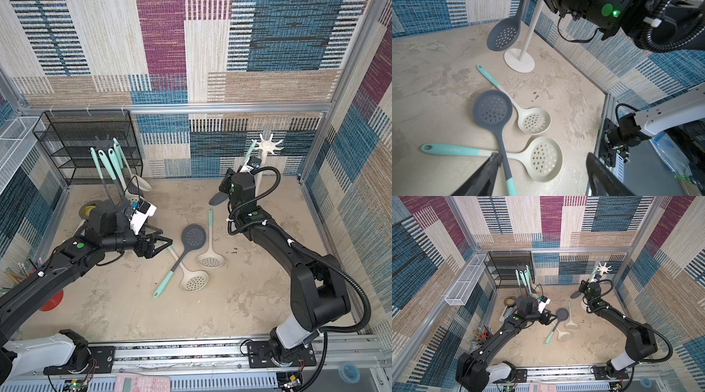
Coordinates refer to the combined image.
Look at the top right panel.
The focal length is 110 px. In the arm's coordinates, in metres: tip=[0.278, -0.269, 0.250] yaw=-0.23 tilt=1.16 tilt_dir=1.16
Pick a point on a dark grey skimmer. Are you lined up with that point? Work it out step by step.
Dark grey skimmer: pixel (492, 108)
Where the gripper would land if lowered straight down: (507, 174)
Error right in the image ≈ -0.070 m
Error up in the image ≈ 0.145 m
Image right, in the arm's axes = (cos(yaw), sin(yaw)) = (cos(-0.23), sin(-0.23)) = (0.974, -0.228)
Image up, in the arm's axes = (-sin(yaw), cos(yaw)) = (0.228, 0.974)
Move = error right × image right + error up × image up = -0.070 × (0.974, -0.228) + 0.145 × (0.228, 0.974) = (-0.035, 0.157) m
Goal = tip + move = (0.278, -0.269) + (-0.035, 0.157) = (0.243, -0.112) m
Length of the move = √((-0.035)² + 0.157²) = 0.161 m
Lined up (within 0.02 m)? 0.161 ≥ 0.02, so no
